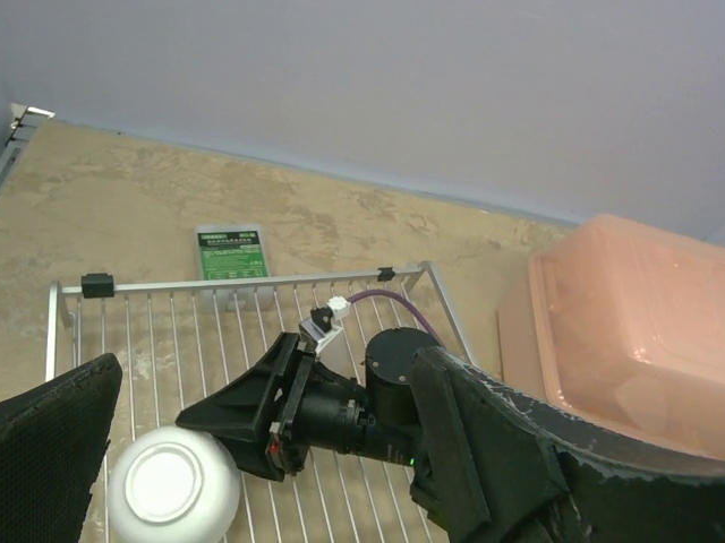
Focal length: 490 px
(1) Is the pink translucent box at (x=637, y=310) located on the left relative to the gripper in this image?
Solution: no
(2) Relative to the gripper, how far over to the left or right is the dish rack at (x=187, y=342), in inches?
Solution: left 4.7 inches
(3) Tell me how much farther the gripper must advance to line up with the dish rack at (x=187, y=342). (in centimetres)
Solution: roughly 23.8 centimetres
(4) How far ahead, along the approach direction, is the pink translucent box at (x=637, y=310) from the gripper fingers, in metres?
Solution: roughly 0.199 metres
